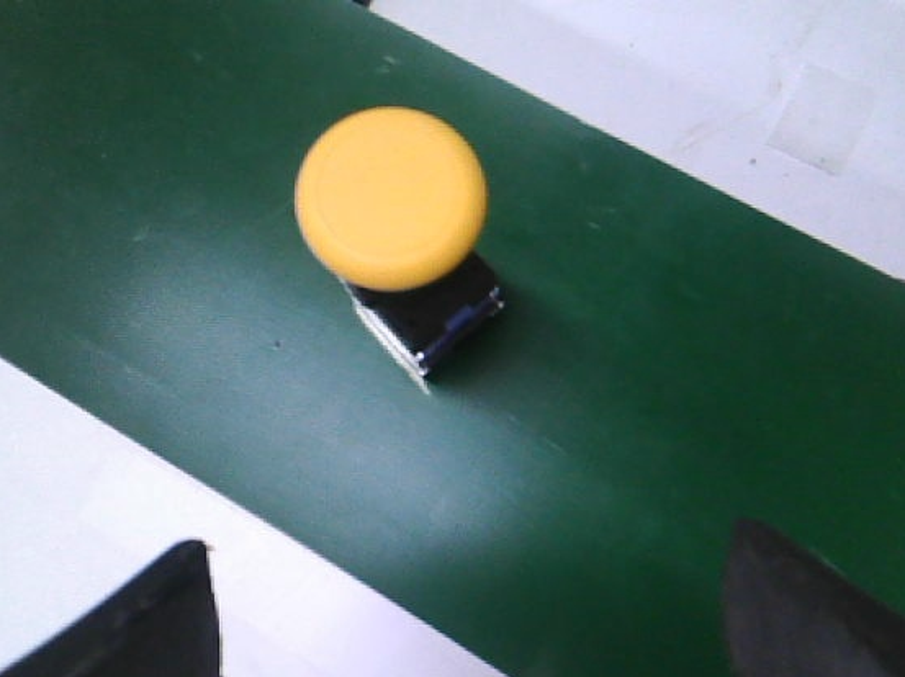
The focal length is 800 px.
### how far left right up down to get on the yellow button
17 mm to the left, 49 mm up

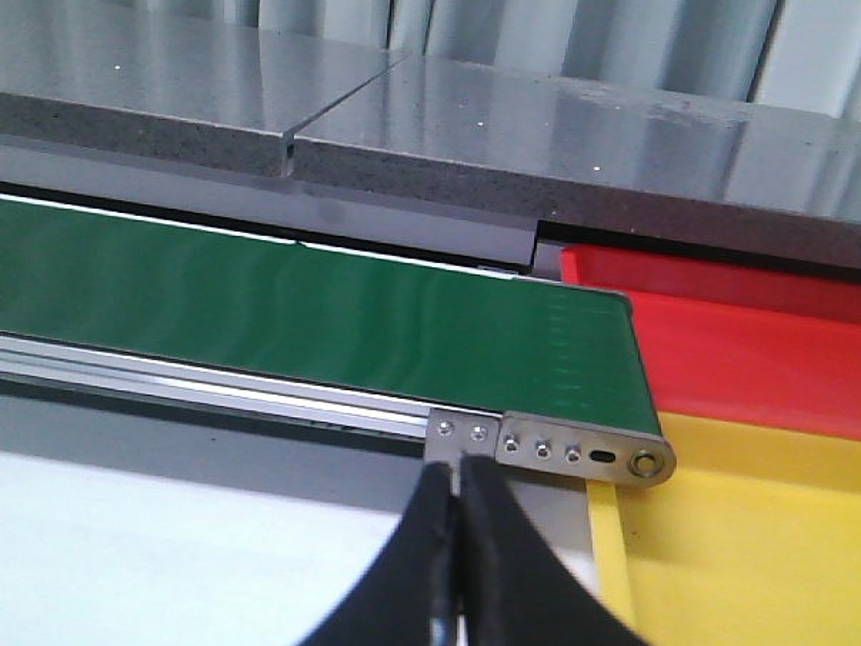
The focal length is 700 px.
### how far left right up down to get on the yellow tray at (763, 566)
148 mm to the right, 164 mm down

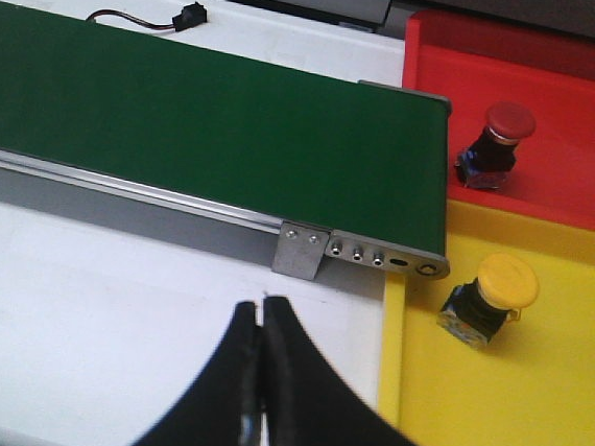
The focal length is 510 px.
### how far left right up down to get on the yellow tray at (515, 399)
171 mm to the right, 181 mm down

